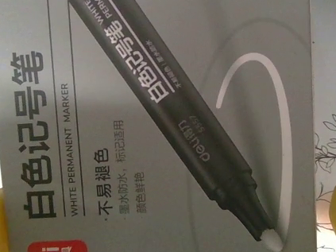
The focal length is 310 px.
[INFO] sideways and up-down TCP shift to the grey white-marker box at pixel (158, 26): 0.005 metres to the left, 0.051 metres up
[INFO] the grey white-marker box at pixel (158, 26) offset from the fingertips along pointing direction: 0.008 metres
